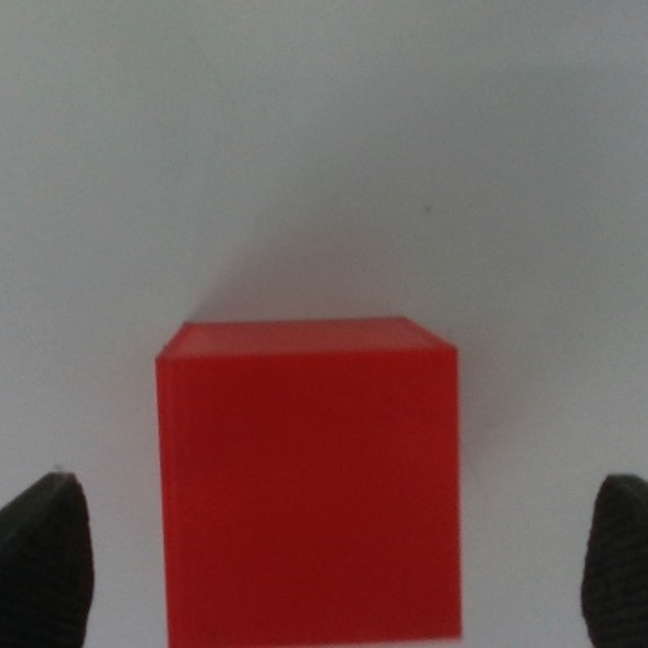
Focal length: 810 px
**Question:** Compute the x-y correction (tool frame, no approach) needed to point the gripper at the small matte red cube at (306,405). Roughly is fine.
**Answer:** 0 centimeters left; 1 centimeter up.

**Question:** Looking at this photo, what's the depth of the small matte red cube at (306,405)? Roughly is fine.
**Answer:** 13 centimeters.

